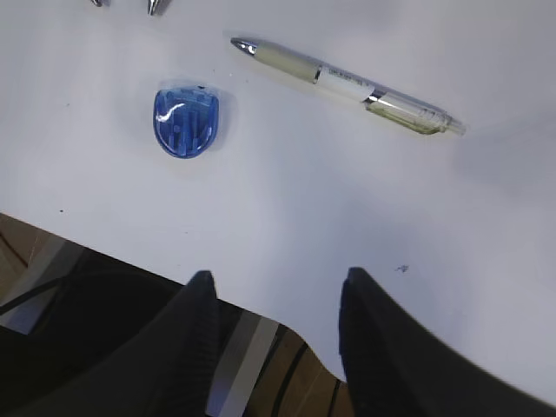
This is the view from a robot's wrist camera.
Give me the width of the blue translucent pencil sharpener at column 186, row 112, please. (Unit: millimetres) A rough figure will do. Tell me briefly.
38 millimetres
